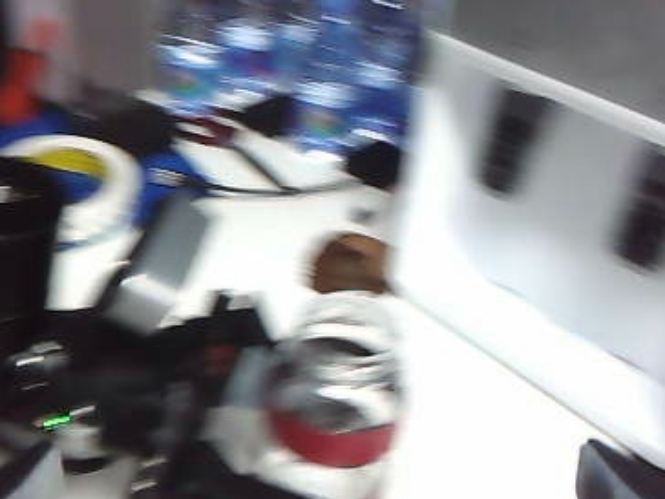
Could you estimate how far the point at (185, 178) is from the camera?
74.7cm.
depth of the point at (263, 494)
34.7cm.
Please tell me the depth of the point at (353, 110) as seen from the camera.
84.9cm.
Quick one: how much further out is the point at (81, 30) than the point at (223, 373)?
193.8cm.
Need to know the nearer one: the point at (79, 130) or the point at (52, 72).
The point at (79, 130).
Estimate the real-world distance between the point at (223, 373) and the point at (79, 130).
47.2cm.
